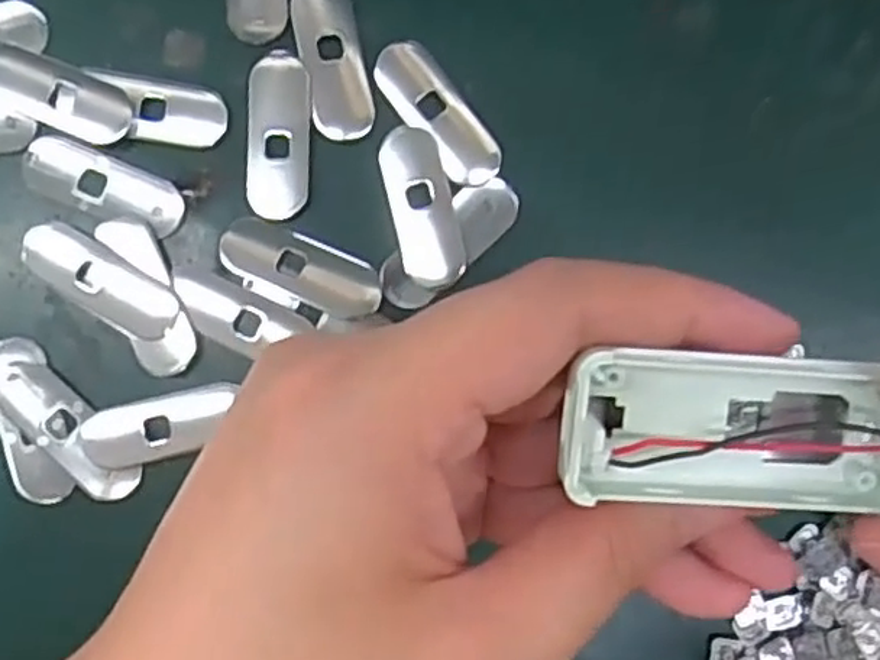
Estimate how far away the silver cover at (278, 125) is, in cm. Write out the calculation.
Endpoints: (279, 50), (277, 221)
Actual size ≈ 5.3 cm
Apparent size = √((279 − 277)² + (221 − 50)²) = 171 px
Focal length ≈ 890 px
Depth = focal length × actual size ÷ apparent size = 890 × 5.3 ÷ 171 = 27.6 cm
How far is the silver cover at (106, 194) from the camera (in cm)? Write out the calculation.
Endpoints: (23, 155), (182, 219)
Actual size ≈ 5.3 cm
Apparent size = √((182 − 23)² + (219 − 155)²) = 171 px
Depth = focal length × actual size ÷ apparent size = 890 × 5.3 ÷ 171 = 27.6 cm
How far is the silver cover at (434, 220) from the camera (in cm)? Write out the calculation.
Endpoints: (402, 125), (440, 286)
Actual size ≈ 5.1 cm
Apparent size = √((440 − 402)² + (286 − 125)²) = 165 px
Depth = focal length × actual size ÷ apparent size = 890 × 5.1 ÷ 165 = 27.5 cm
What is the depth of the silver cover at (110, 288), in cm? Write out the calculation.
Endpoints: (26, 232), (168, 328)
Actual size ≈ 5.2 cm
Apparent size = √((168 − 26)² + (328 − 232)²) = 171 px
Depth = focal length × actual size ÷ apparent size = 890 × 5.2 ÷ 171 = 27.1 cm
